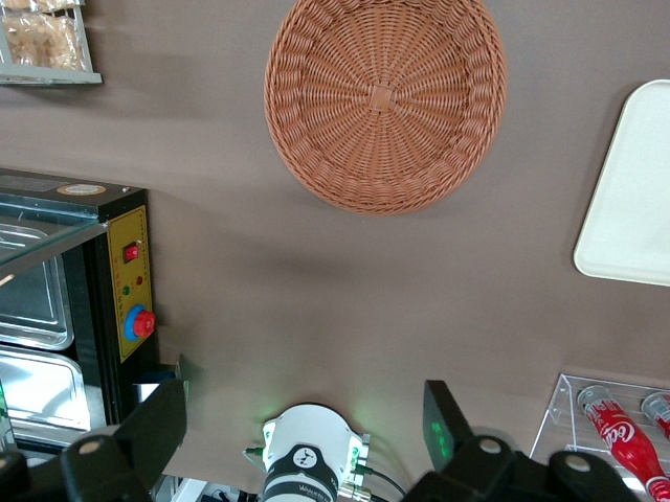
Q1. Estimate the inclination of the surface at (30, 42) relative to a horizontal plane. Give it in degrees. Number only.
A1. 18

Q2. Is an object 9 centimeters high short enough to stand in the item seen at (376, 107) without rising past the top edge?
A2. No.

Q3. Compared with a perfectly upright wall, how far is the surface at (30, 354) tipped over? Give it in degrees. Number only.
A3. 85

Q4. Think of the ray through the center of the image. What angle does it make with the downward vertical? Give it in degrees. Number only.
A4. 22

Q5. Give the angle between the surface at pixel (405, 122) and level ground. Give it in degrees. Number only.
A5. 1

